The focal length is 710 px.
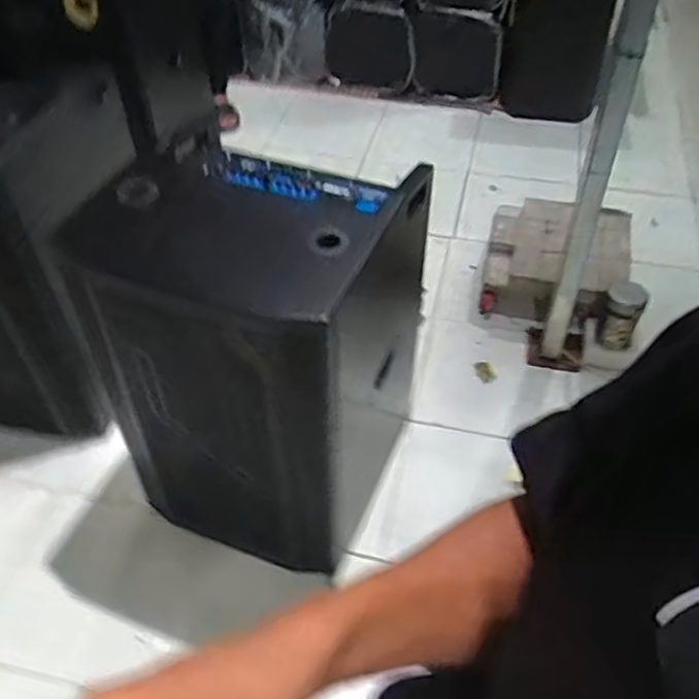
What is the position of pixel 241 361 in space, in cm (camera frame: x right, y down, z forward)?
(-16.5, 1.8, 109.3)

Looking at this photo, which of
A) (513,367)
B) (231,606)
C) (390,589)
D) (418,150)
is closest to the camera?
(390,589)

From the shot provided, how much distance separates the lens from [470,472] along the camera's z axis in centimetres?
163.3

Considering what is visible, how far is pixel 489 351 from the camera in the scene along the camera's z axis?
6.531 feet

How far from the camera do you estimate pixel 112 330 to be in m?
1.163

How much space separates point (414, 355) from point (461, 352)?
13.0 cm

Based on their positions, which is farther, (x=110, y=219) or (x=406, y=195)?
(x=406, y=195)

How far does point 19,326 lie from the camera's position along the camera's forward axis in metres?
1.488

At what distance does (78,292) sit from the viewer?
1.120 metres

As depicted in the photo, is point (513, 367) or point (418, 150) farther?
point (418, 150)

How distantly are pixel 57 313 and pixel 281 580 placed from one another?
728mm

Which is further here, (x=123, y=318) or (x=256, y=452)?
(x=256, y=452)

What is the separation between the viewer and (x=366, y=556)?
157.7 cm

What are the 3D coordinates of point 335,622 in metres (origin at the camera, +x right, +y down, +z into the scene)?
(-0.006, 0.121, 0.318)

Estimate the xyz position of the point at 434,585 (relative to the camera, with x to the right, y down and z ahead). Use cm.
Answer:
(4.4, 12.2, 36.9)

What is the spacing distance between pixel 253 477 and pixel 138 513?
43.9 cm

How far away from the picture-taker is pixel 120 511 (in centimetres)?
160.9

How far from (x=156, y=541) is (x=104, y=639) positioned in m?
0.218

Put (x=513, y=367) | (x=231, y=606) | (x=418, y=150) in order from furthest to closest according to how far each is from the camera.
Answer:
(x=418, y=150) → (x=513, y=367) → (x=231, y=606)

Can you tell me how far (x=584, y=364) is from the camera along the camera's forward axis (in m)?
1.934

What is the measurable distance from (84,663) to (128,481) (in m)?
0.386

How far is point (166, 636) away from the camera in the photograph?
146.0 cm

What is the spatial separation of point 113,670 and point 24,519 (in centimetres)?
42.2
